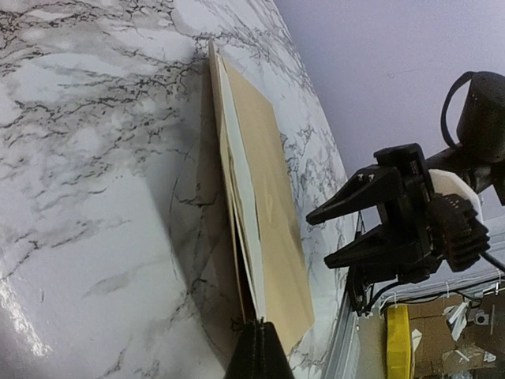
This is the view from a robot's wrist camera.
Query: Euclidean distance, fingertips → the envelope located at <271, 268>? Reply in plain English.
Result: The gap from the gripper tips to the envelope located at <271, 268> is around 7.8 centimetres.
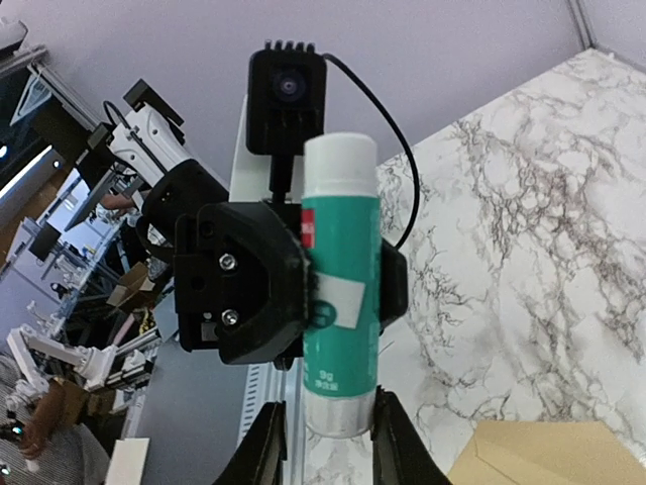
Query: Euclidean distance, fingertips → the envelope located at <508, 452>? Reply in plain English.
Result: The gap from the gripper tips to the envelope located at <508, 452> is around 26.7 centimetres.
